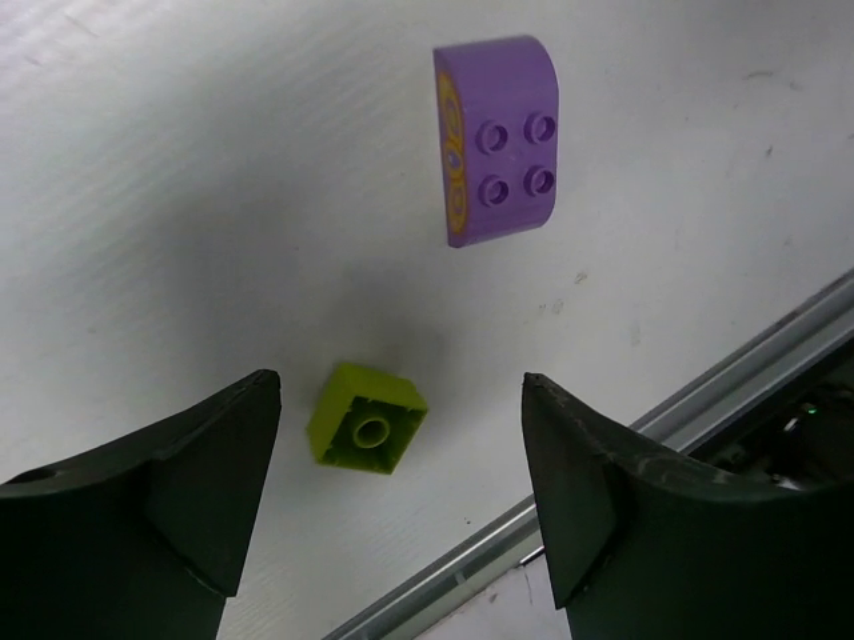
Compared to the small lime square brick located at (x=368, y=412), is the purple brick located at (x=497, y=86) down or up on screen?
up
Which side of the image would the small lime square brick located at (x=368, y=412) move toward on its way to the purple brick located at (x=497, y=86), the left or the right?
right
Is the purple brick located at (x=497, y=86) over 2 centimeters wide? (yes/no)
Yes
From this view, does the small lime square brick located at (x=368, y=412) appear narrower than 6 centimeters? (yes/no)
Yes
